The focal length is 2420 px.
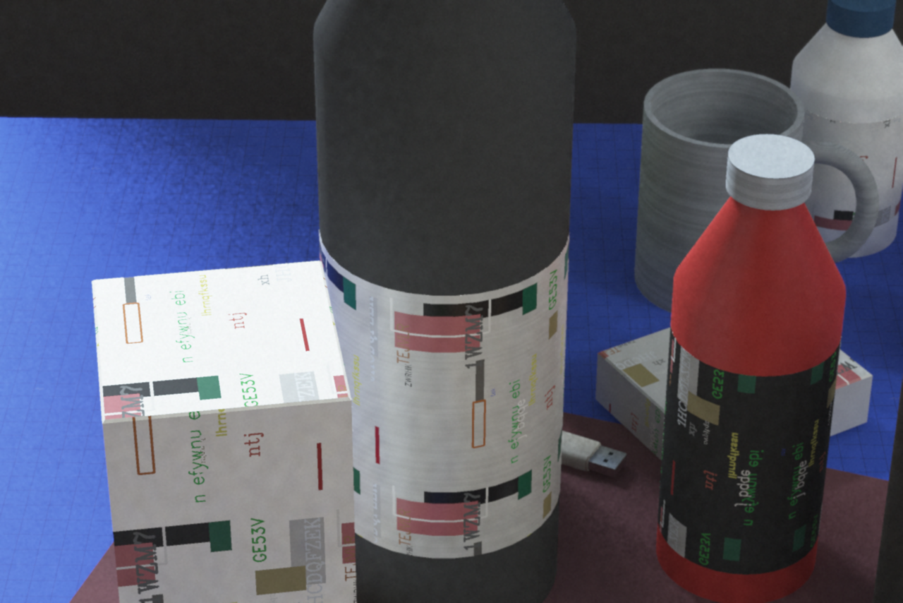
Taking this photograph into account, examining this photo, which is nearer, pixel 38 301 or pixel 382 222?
pixel 382 222

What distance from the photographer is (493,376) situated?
32.98 inches

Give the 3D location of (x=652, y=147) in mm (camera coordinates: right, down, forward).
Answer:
(88, -67, 1052)

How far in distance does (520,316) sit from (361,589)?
13.9 cm

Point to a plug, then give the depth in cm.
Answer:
(590, 455), 98.3 cm

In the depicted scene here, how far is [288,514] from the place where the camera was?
2.368 feet

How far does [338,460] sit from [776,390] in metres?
0.21

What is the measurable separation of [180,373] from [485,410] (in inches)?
6.41

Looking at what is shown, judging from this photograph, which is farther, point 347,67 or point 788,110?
point 788,110

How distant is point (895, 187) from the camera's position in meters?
1.11

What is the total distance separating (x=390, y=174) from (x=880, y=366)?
33.9cm

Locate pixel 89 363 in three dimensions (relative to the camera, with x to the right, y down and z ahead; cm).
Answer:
(-15.7, 2.7, 105.1)

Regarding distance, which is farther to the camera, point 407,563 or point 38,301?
point 38,301

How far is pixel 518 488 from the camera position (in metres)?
0.87

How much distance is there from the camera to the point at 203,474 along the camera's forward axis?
2.324 feet

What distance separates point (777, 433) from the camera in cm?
87.4

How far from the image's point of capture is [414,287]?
2.671 ft

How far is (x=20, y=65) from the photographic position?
1389 mm
